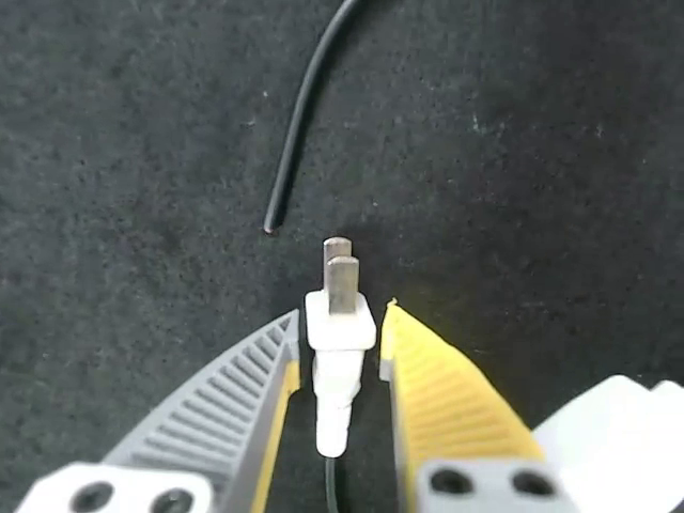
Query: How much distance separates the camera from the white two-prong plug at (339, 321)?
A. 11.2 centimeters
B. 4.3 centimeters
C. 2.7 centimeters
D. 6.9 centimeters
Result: A
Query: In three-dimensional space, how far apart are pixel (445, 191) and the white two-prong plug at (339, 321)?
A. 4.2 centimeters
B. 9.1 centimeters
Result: A
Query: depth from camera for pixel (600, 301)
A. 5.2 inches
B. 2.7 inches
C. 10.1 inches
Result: A
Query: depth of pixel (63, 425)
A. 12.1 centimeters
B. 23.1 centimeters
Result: A
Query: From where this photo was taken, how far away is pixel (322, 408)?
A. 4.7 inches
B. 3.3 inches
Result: A
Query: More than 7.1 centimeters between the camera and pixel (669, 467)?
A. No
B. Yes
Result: B
